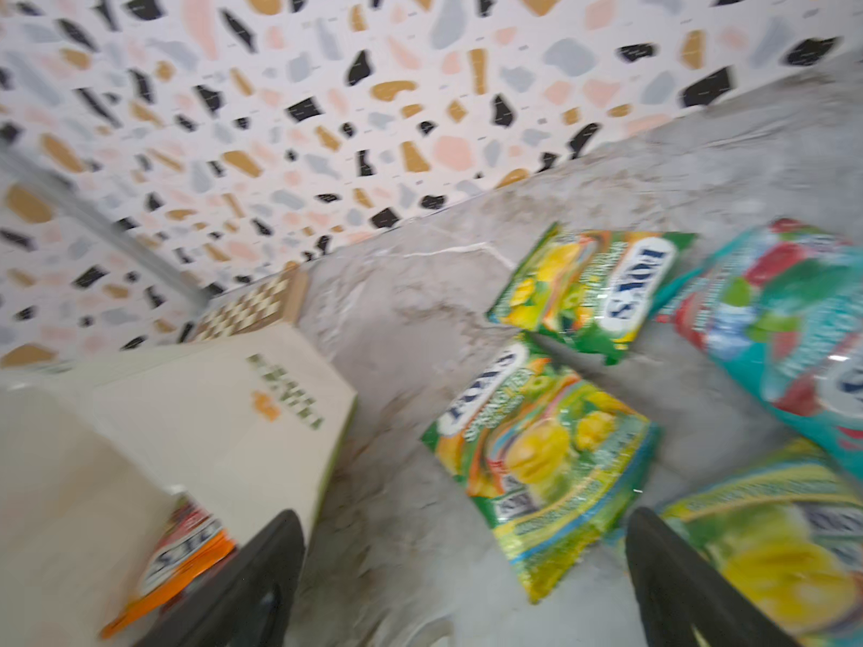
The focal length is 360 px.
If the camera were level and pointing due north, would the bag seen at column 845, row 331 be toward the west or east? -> East
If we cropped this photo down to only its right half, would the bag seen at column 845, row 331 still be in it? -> Yes
